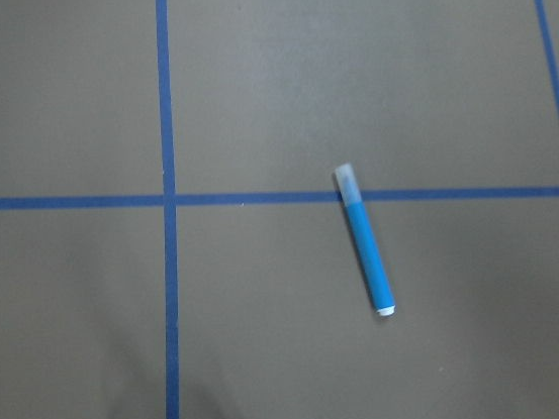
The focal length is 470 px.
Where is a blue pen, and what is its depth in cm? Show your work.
Pixel: (369, 253)
Edge pixels: (341, 166), (388, 315)
Apparent size = √((388 - 341)² + (315 - 166)²) = 156 px
Real size ≈ 15.2 cm
Distance from the camera = focal length × real size / apparent size = 470 × 15.2 / 156 = 45.8 cm
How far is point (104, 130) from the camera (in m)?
0.446
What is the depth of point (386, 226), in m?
0.470
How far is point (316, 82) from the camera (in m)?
0.497
